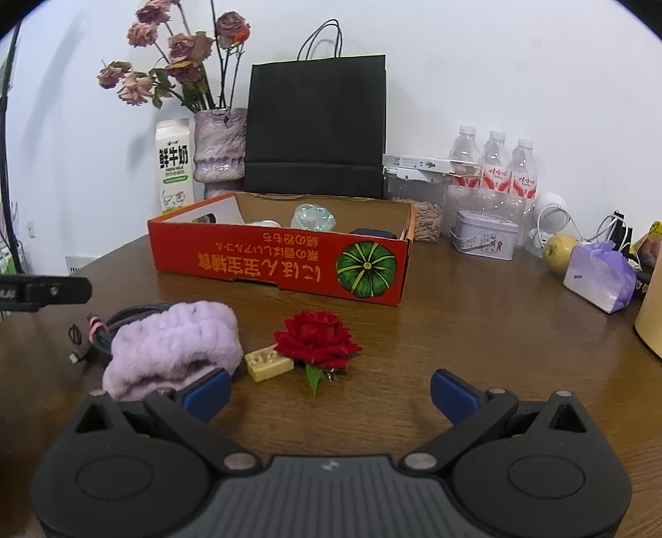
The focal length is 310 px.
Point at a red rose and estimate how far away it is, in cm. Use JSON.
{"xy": [318, 339], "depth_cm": 20.5}
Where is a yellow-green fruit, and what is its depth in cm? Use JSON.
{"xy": [557, 251], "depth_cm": 39.5}
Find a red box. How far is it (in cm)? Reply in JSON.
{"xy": [207, 238], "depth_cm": 32.3}
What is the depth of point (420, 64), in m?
0.456
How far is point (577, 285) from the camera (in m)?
0.347
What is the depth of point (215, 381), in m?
0.113
